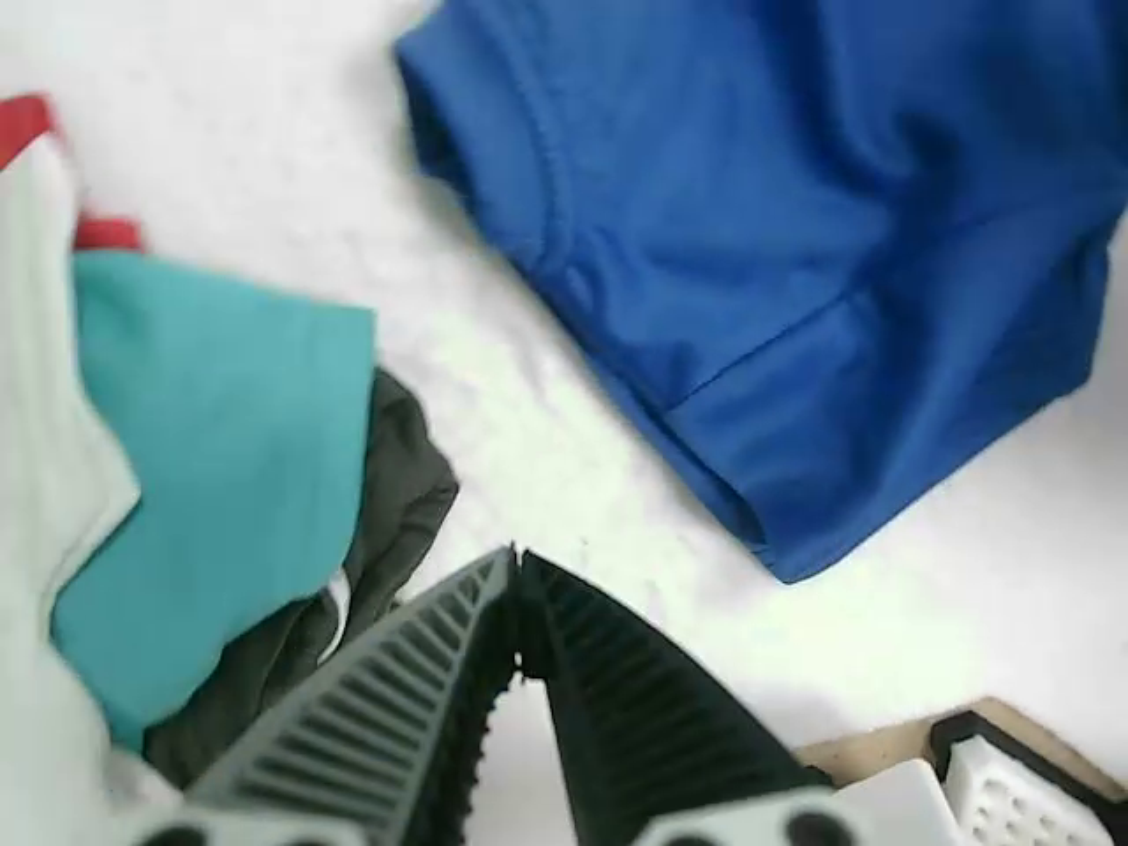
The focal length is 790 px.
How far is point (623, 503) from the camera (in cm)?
24.6
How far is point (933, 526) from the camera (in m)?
0.24
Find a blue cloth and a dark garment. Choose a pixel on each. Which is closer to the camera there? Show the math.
Blue cloth: pixel (230, 386), depth ≈ 19.3 cm
Dark garment: pixel (409, 480), depth ≈ 22.9 cm
Comparison: 19.3 < 22.9
Answer: blue cloth
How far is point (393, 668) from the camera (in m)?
0.10
